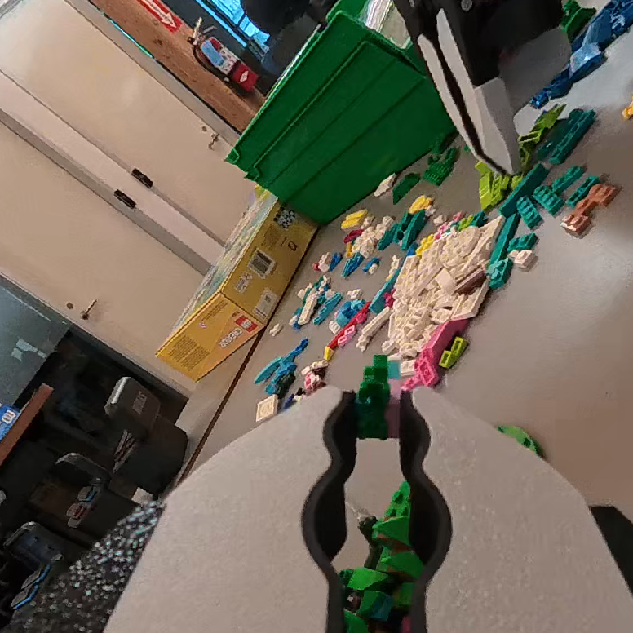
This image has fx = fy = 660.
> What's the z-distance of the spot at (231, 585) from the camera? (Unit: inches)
About 3.1 in.
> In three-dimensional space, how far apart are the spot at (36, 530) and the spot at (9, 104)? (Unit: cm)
The distance is about 464.0 cm.
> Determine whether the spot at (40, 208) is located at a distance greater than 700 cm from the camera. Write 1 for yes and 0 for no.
0
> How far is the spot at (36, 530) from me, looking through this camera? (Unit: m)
I'd say 0.588 m.
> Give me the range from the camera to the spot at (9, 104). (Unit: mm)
The depth is 4681 mm.
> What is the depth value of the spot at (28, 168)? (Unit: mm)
About 4628 mm from the camera.
